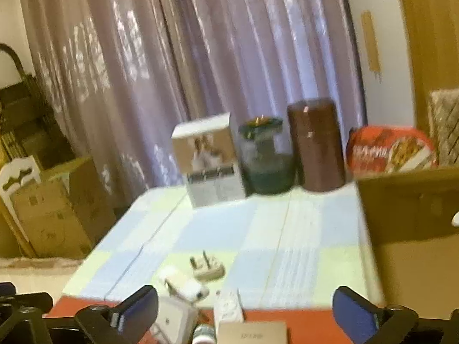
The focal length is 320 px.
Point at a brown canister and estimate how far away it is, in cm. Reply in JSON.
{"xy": [314, 122], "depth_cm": 63.6}
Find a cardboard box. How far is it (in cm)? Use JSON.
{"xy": [65, 214], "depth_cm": 122.0}
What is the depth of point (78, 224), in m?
1.24
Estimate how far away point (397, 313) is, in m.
0.09
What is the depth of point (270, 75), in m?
1.45
